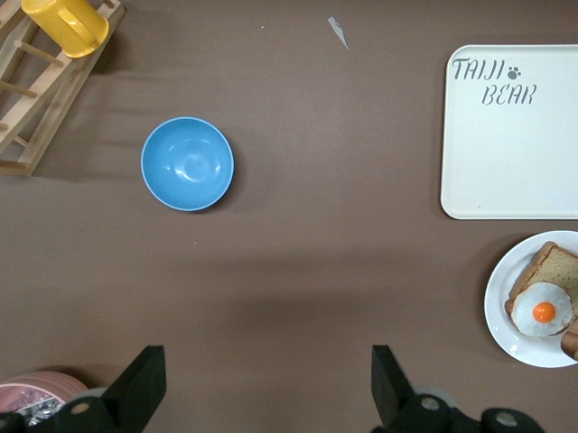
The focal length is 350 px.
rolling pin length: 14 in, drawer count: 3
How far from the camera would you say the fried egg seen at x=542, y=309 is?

0.537 metres

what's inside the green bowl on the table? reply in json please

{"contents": "nothing, it's empty", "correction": "the bowl is blue, not green"}

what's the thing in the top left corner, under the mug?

it's a wooden rack with pegs.

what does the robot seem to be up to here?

it seems to be doing some kind of tabletop task with dishes and food, though nothing is being held yet.

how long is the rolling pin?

14 in

